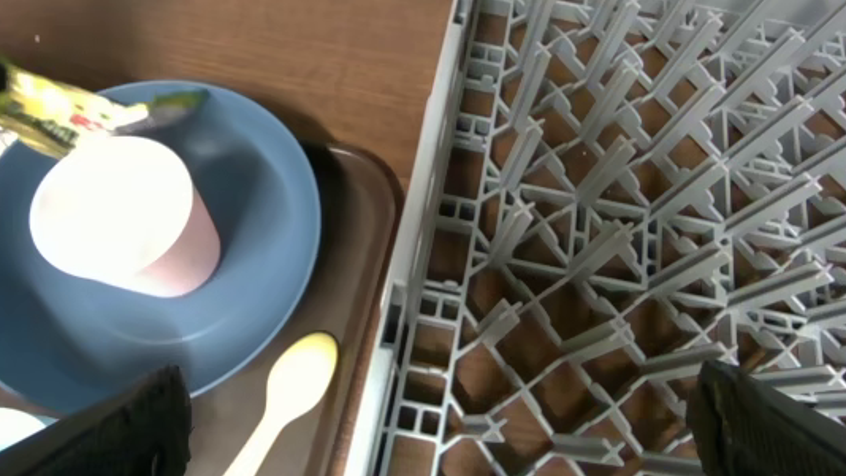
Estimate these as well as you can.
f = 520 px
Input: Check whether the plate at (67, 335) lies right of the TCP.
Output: no
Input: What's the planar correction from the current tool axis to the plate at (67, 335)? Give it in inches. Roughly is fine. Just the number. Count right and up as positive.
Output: [-9, -5]
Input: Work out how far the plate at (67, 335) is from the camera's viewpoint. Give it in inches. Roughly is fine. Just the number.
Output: 12
